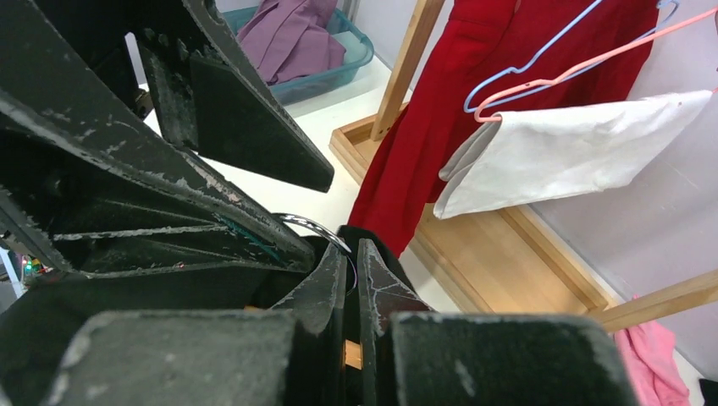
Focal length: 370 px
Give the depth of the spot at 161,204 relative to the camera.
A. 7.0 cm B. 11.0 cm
B

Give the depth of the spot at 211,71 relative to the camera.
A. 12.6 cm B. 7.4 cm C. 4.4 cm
A

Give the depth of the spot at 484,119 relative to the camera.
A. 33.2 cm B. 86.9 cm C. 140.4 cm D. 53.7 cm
A

